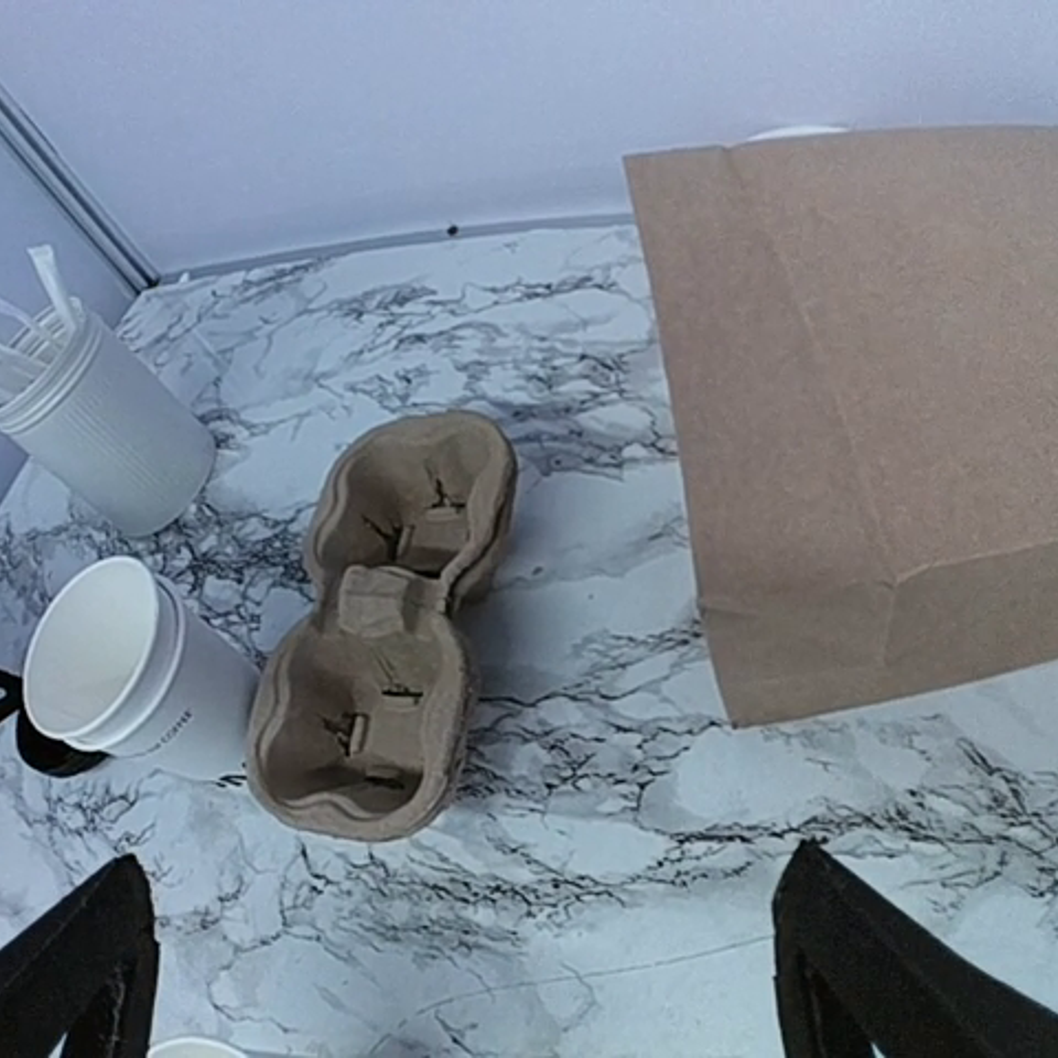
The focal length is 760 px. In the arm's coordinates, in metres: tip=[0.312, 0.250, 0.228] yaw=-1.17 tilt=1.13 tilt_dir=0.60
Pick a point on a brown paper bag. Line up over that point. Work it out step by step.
Brown paper bag: at (920, 325)
Going straight down, the gripper lands at: (680, 959)
Offset right in the image ≈ 0.137 m
Offset up in the image ≈ 0.178 m
Image right, in the arm's axes = (cos(yaw), sin(yaw)) = (cos(-1.17), sin(-1.17)) = (0.390, -0.921)
Image up, in the arm's axes = (-sin(yaw), cos(yaw)) = (0.921, 0.390)
Move = offset right × image right + offset up × image up = 0.137 × (0.390, -0.921) + 0.178 × (0.921, 0.390) = (0.217, -0.057) m
Target = tip + move = (0.312, 0.250) + (0.217, -0.057) = (0.529, 0.193) m
Distance to move = √(0.217² + (-0.057)²) = 0.224 m
Lined up before the move (within 0.02 m)? 0.224 ≥ 0.02, so no
